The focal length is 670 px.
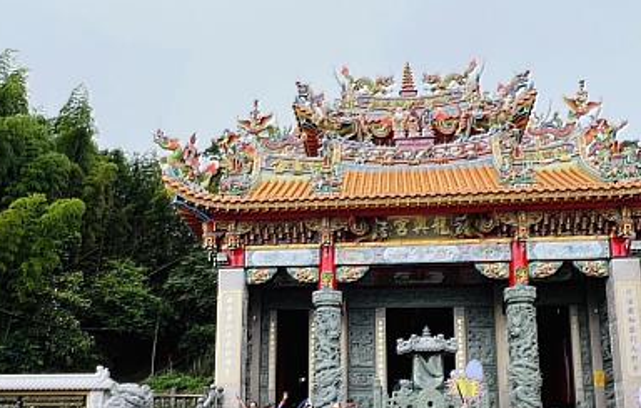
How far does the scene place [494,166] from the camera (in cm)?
1502

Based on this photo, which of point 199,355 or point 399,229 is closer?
point 399,229

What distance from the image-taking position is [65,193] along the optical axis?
25.2 metres

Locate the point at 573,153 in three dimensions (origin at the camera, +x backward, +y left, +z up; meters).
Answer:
(-14.43, -5.36, 1.04)

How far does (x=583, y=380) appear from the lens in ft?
46.6

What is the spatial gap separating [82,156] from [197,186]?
15792 mm

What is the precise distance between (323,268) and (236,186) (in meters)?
2.50

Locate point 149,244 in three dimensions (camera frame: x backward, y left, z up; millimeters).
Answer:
(-28159, 7162, -1767)

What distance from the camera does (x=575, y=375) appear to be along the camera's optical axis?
47.3 ft

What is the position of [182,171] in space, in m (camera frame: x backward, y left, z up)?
(-13.71, 2.77, 0.62)

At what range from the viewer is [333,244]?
45.1 ft

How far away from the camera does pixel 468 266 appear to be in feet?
48.4

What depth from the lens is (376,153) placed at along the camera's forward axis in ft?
51.4

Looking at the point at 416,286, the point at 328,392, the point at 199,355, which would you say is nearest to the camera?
the point at 328,392

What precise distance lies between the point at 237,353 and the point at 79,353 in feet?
34.6

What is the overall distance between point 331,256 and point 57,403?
5854 millimetres

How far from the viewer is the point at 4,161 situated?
74.8 ft

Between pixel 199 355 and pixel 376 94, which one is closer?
pixel 376 94

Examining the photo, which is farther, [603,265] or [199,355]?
[199,355]

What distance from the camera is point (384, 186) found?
1473 centimetres

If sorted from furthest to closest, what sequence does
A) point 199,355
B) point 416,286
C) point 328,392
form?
point 199,355 > point 416,286 > point 328,392

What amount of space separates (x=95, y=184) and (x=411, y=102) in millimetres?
14682

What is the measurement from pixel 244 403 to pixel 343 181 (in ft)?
16.5
